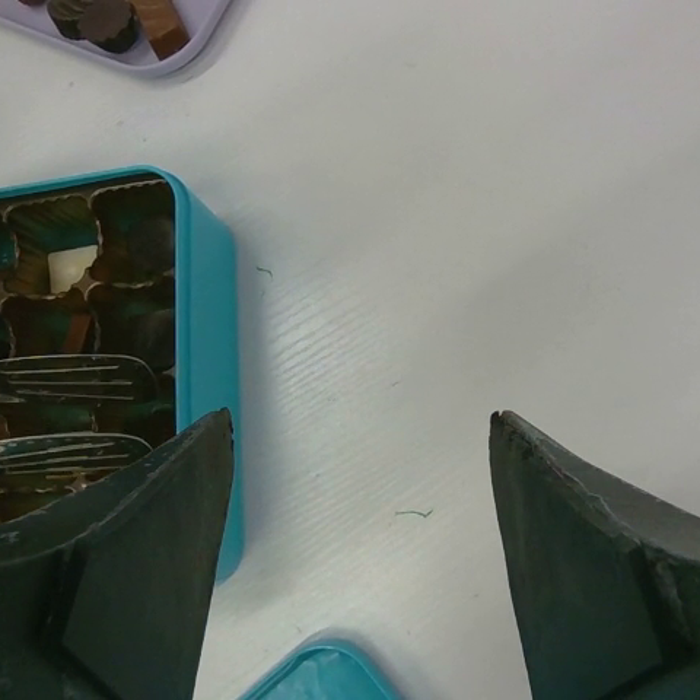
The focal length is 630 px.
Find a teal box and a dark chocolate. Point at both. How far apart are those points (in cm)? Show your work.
Teal box: at (203, 372), depth ≈ 26.4 cm
Dark chocolate: at (108, 35), depth ≈ 33.0 cm
Difference across the image ≈ 18.8 cm
Depth difference = 33.0 − 26.4 = 6.6 cm
Total distance = √(difference across the image² + depth difference²) = √(18.8² + 6.6²) = 19.9 cm
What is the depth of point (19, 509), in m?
0.265
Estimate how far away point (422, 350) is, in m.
0.292
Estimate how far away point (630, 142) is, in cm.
29.6
